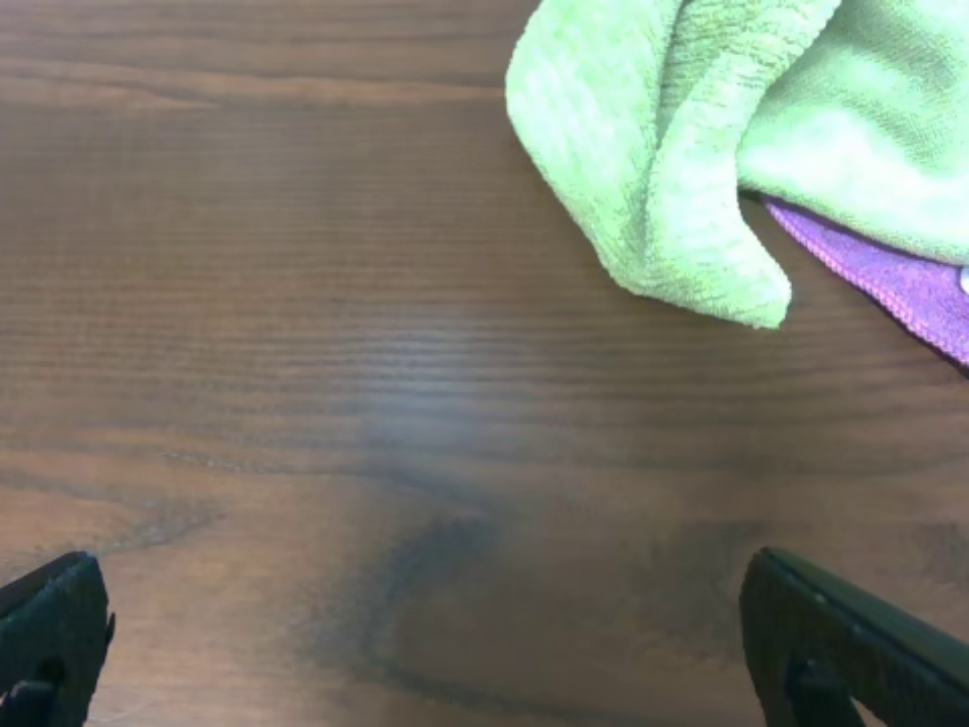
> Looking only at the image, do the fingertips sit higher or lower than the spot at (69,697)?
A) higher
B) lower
A)
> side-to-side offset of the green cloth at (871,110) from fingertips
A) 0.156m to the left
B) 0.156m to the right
B)
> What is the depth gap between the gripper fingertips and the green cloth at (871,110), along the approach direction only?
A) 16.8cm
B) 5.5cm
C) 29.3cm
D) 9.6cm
A)
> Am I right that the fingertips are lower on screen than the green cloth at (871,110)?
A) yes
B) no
A)
